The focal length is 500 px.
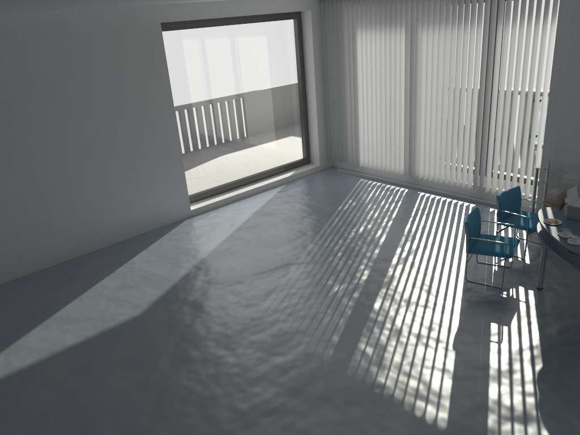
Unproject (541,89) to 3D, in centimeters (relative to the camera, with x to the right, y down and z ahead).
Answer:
(359, -183, 718)

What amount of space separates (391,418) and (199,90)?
6.05 meters

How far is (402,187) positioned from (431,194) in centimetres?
58

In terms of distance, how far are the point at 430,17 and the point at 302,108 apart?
117 inches

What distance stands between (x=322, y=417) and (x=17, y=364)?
3048 mm

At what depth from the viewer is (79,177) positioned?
6856 mm

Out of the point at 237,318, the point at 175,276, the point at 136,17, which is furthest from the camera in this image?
the point at 136,17

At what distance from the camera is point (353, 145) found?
952cm

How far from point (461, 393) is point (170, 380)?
2.49 metres

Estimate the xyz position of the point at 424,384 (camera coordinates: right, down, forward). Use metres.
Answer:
(1.12, 1.39, 4.18)

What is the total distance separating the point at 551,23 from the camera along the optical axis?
20.7 feet

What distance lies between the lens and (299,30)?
917cm

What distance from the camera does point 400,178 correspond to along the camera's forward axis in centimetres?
906

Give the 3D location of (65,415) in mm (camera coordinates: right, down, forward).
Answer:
(-1868, 1646, 4177)

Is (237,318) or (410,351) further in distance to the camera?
(237,318)

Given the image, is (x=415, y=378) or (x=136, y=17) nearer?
(x=415, y=378)

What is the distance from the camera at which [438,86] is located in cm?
778

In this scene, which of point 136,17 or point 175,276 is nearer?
point 175,276

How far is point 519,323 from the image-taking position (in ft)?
16.0

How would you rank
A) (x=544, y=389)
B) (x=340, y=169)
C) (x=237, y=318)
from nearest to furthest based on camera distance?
1. (x=544, y=389)
2. (x=237, y=318)
3. (x=340, y=169)

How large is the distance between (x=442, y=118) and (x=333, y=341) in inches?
180

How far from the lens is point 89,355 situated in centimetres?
491

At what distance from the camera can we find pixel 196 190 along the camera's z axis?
8.57 meters
